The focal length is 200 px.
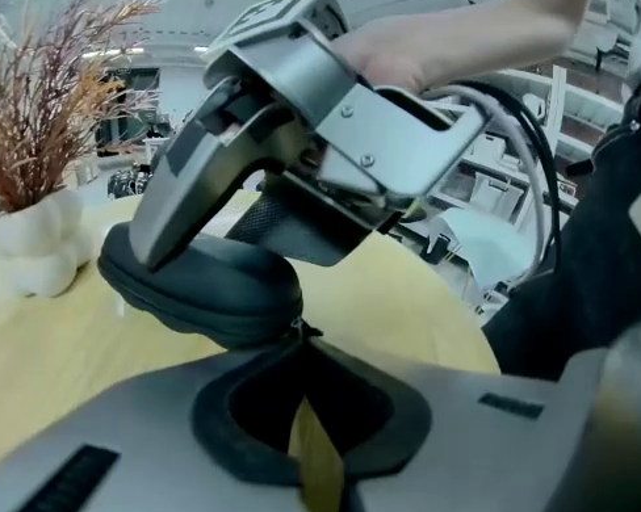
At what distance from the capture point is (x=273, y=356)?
0.222 feet

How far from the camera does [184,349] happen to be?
102 mm

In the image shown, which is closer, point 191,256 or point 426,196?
point 426,196

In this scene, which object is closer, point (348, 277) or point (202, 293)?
point (202, 293)

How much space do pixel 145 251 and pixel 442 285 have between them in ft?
0.899

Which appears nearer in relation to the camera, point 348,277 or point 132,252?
point 132,252

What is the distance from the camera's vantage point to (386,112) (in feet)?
0.236

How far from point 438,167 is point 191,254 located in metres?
0.128

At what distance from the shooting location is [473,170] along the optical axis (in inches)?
57.34

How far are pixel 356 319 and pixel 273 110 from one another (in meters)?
0.150

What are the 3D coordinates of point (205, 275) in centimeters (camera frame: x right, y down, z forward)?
(-6.2, 1.1, 9.7)

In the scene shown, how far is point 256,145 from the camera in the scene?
8.5 cm

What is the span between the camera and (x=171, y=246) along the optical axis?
9.0cm

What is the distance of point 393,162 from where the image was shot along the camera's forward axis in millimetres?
75

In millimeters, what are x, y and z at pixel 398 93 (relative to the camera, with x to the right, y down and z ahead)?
(41, -80, 79)

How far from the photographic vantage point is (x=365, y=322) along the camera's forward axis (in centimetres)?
15.4

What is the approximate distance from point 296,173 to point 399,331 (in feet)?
0.472
